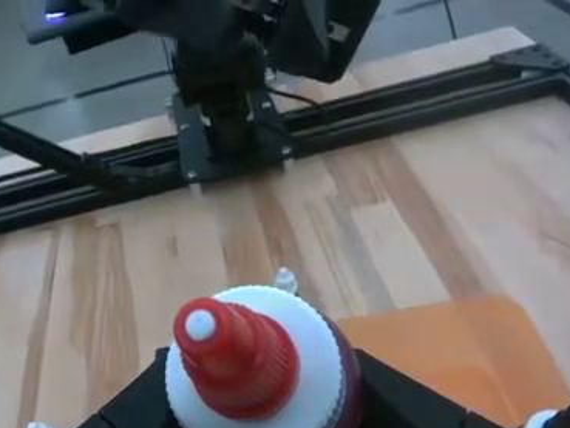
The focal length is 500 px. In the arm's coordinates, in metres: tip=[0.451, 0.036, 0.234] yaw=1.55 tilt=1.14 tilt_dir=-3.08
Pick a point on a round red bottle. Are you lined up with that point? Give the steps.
Round red bottle: at (258, 388)
Spot straight below the gripper: (265, 366)
Error right in the picture ≈ 0.000 m
Error up in the picture ≈ -0.021 m
Picture right, in the arm's axes = (cos(yaw), sin(yaw)) = (cos(1.55), sin(1.55)) = (0.021, 1.000)
Picture up, in the arm's axes = (-sin(yaw), cos(yaw)) = (-1.000, 0.021)
Move = error right × picture right + error up × picture up = 0.000 × (0.021, 1.000) + (-0.021) × (-1.000, 0.021) = (0.021, 0.000) m
Goal = tip + move = (0.451, 0.036) + (0.021, 0.000) = (0.472, 0.036) m
Length of the move = √(0.021² + 0.000²) = 0.021 m
Lined up (within 0.02 m)? 0.021 ≥ 0.02, so no
